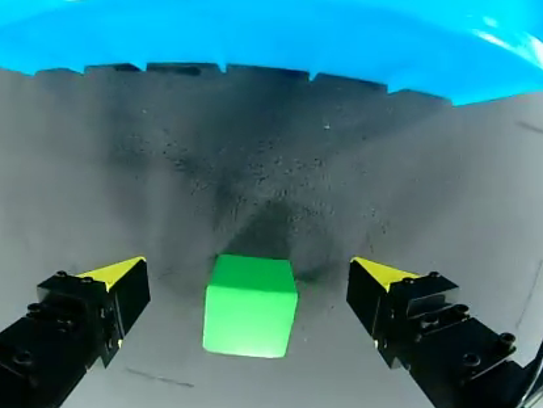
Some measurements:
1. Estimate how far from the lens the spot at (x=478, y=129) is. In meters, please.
0.106 m
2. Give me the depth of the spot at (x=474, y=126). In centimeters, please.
10.6 cm
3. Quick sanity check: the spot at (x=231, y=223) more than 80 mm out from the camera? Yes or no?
yes
